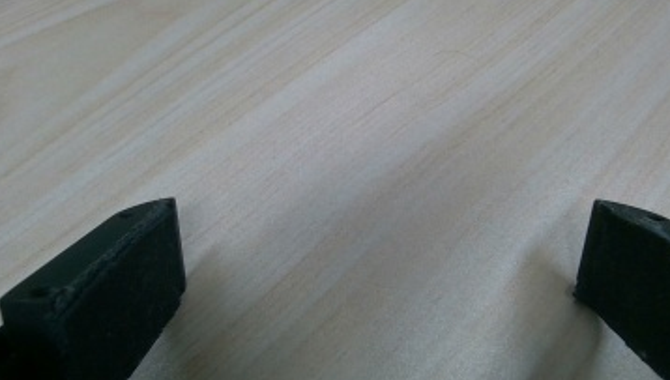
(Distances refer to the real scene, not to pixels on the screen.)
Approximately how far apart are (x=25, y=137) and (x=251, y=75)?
2.67 inches

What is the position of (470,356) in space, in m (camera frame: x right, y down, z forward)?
(0.031, 0.038, 0.091)

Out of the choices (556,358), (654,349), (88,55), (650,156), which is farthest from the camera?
(88,55)

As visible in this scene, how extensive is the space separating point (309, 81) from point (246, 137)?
0.089 feet

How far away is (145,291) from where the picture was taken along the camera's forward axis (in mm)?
73

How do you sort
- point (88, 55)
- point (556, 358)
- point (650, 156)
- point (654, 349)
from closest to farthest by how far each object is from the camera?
point (654, 349) < point (556, 358) < point (650, 156) < point (88, 55)

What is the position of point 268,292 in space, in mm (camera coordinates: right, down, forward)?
(-16, 25, 99)

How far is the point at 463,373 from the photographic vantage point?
3.55 inches

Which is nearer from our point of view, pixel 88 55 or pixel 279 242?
pixel 279 242

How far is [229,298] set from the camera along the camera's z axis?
98mm

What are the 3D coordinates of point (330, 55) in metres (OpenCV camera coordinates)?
(-0.001, -0.044, 0.131)

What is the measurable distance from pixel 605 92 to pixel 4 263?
17.4cm

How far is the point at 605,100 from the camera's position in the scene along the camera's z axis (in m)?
0.12

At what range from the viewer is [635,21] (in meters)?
0.14

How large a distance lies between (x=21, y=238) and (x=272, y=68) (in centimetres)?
8.3

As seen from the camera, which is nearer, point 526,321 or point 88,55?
point 526,321

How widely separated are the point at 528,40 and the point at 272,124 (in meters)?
0.09

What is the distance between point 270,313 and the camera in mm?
97

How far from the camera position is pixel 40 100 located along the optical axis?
12.5 centimetres

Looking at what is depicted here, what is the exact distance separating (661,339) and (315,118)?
0.09 metres

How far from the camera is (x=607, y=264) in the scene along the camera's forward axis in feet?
0.25

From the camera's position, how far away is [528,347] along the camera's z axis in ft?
0.30

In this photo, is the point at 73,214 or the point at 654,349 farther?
the point at 73,214
